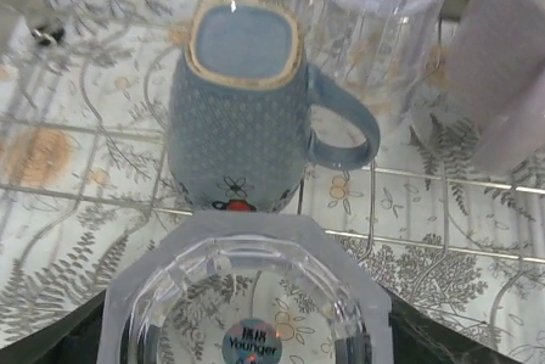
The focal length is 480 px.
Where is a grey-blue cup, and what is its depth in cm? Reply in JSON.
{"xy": [243, 93], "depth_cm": 16.5}
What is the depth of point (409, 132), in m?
0.323
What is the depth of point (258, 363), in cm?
10.2
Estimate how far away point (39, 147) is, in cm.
31.2
